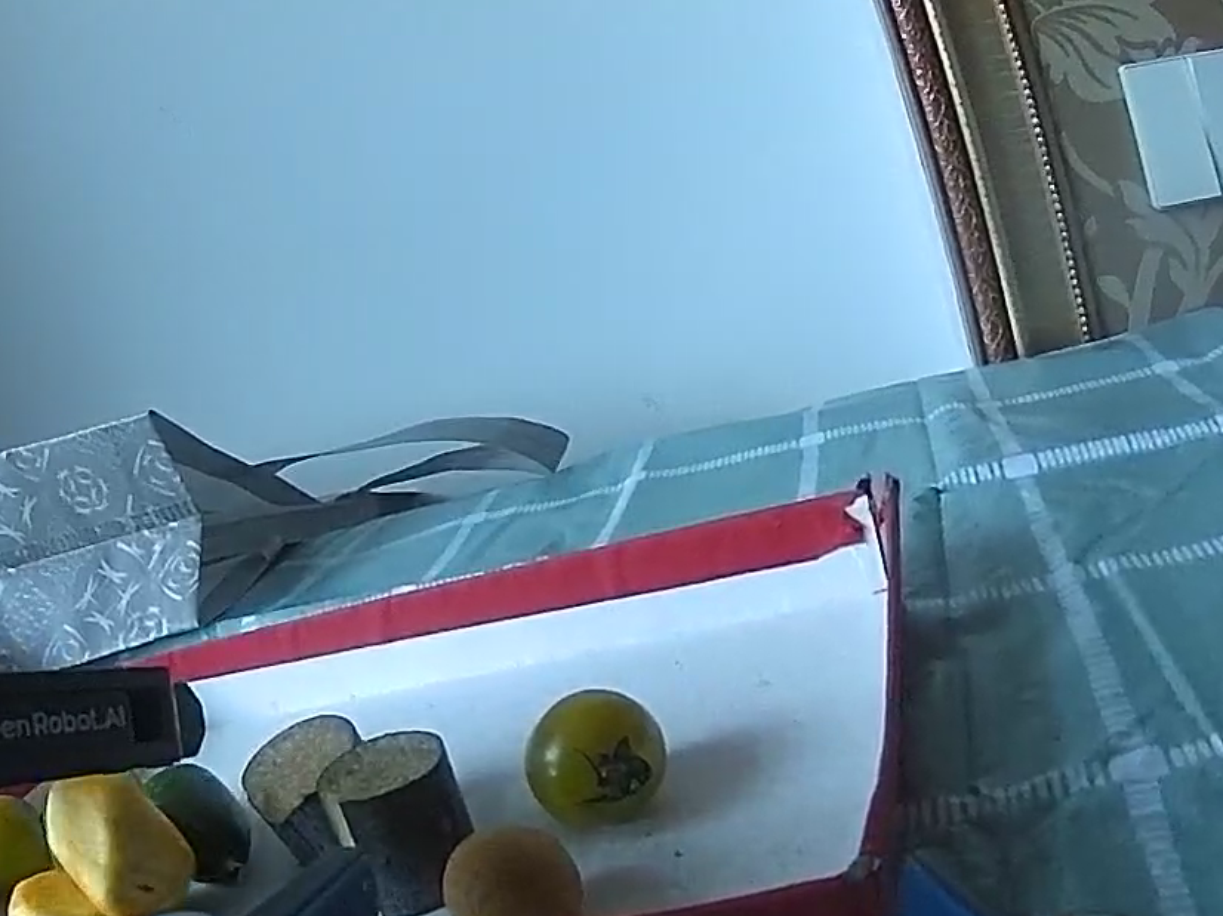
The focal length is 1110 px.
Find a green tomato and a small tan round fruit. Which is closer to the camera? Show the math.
Green tomato: at (597, 755), depth: about 26.0 cm
Small tan round fruit: at (514, 875), depth: about 22.7 cm
Depths: 22.7 < 26.0
Closer: small tan round fruit
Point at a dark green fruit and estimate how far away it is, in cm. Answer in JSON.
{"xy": [202, 808], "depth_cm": 30.5}
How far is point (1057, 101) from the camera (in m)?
0.572
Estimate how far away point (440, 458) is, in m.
0.680
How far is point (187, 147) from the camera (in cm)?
75.4
